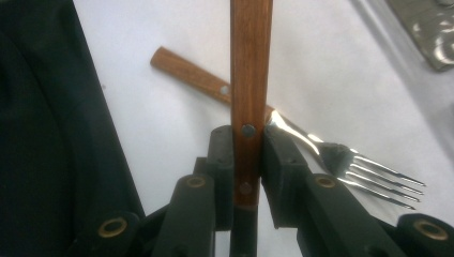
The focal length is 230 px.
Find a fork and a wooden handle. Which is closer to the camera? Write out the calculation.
Fork: pixel (360, 172), depth ≈ 16.4 cm
Wooden handle: pixel (251, 11), depth ≈ 7.3 cm
Depths: 7.3 < 16.4
Closer: wooden handle
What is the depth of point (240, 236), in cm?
9.5
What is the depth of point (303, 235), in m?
0.069
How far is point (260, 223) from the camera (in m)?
0.159
